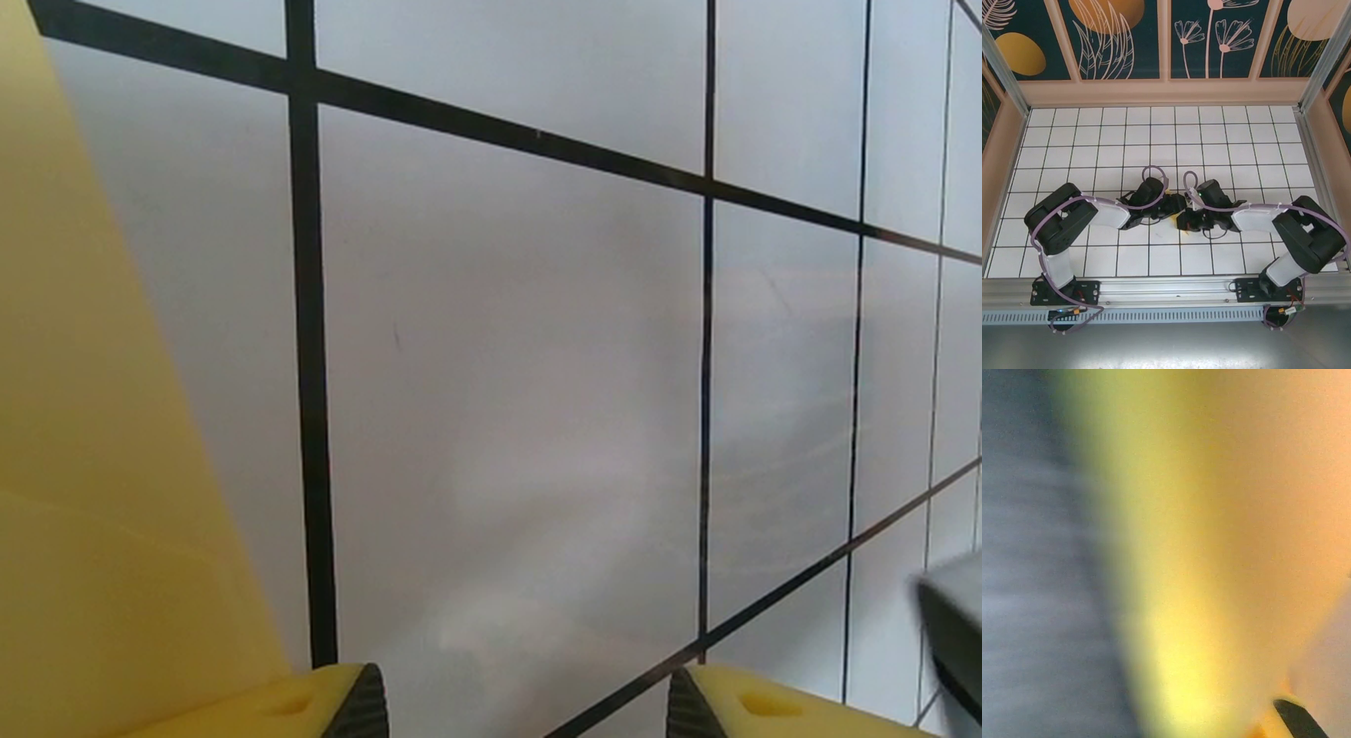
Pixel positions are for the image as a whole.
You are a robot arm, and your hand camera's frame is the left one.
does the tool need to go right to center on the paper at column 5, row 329 No.
